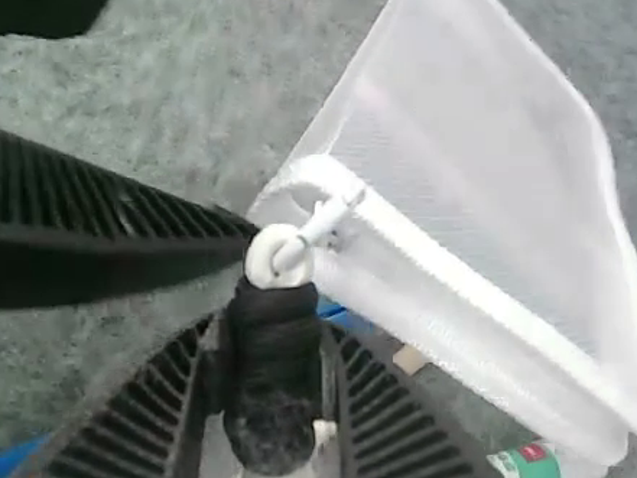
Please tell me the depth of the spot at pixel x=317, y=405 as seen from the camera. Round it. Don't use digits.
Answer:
Thirteen centimetres.
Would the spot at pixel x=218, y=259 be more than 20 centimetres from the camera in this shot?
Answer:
No.
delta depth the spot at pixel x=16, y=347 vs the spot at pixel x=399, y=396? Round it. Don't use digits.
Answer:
Twelve centimetres.
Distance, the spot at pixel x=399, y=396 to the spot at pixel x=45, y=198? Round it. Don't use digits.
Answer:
Seven centimetres.
